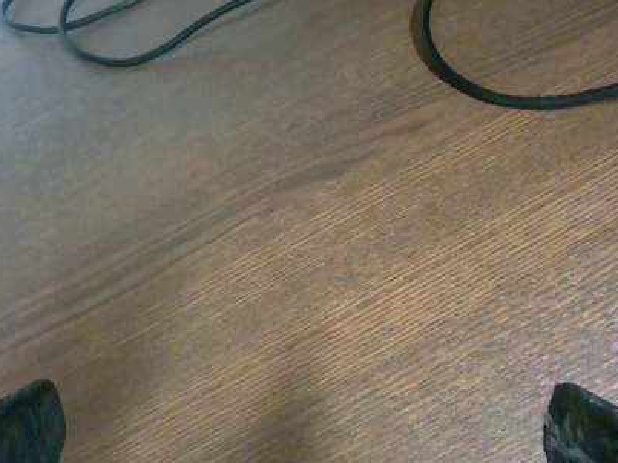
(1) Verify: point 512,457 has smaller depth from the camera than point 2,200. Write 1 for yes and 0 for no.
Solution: 1
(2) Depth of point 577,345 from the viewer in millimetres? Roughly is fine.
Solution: 200 mm.
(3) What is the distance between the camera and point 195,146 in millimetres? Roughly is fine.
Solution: 307 mm.
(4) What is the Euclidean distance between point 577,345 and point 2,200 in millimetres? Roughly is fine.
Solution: 340 mm.
